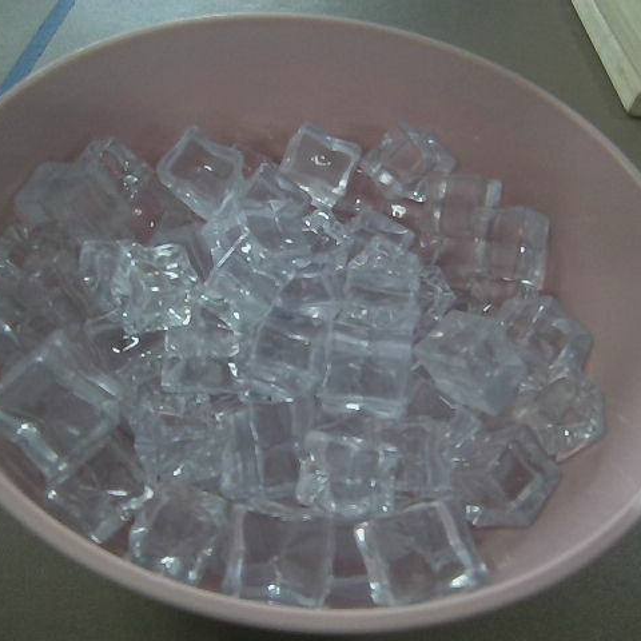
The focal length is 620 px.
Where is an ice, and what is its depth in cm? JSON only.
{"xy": [418, 553], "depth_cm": 14.8}
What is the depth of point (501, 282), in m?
0.22
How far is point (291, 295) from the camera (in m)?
0.19
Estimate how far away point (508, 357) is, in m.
0.19
